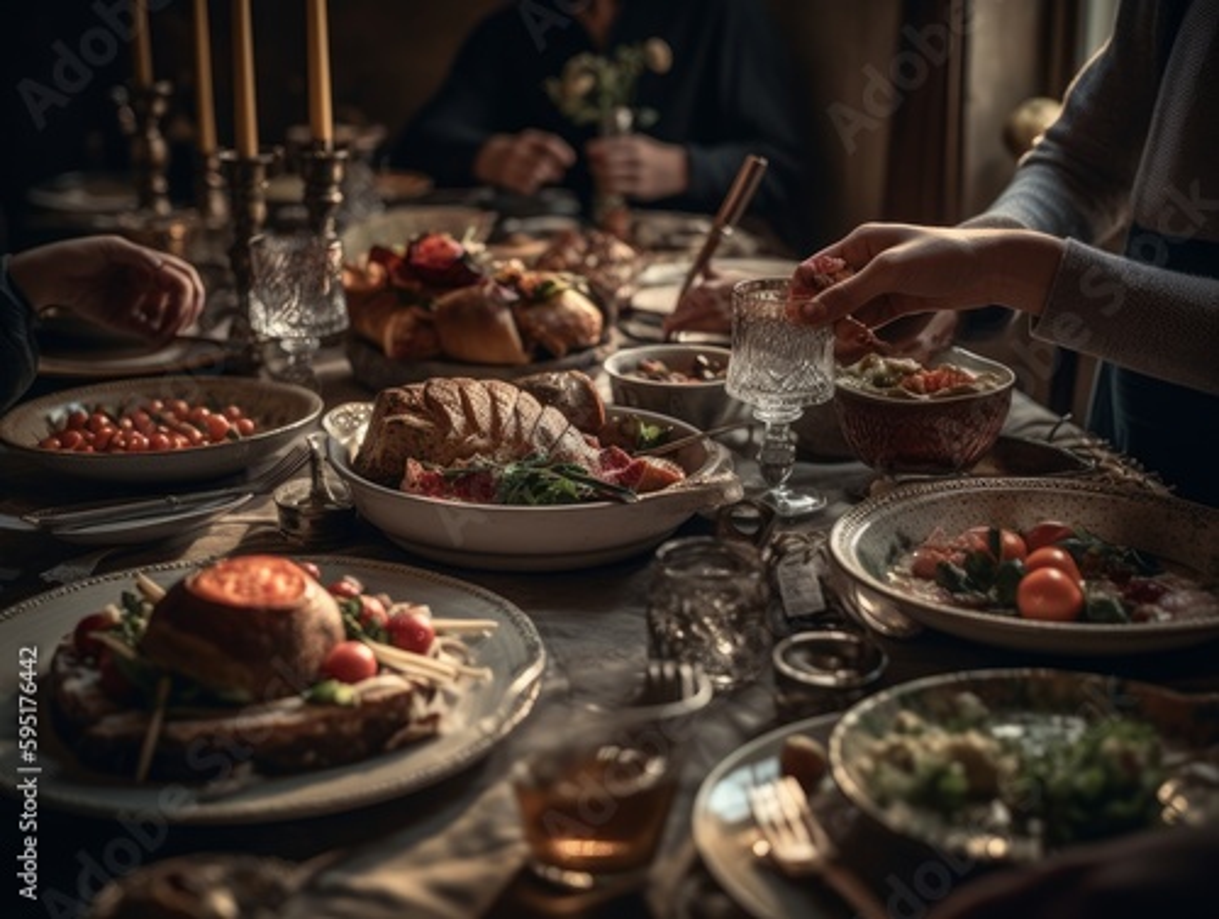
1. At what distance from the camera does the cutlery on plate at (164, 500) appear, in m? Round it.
1.5
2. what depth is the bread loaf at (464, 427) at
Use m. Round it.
1.5
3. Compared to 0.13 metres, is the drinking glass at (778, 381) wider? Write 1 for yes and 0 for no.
0
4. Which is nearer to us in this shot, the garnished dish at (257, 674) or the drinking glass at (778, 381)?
garnished dish
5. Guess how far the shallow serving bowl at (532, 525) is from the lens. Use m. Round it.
1.4
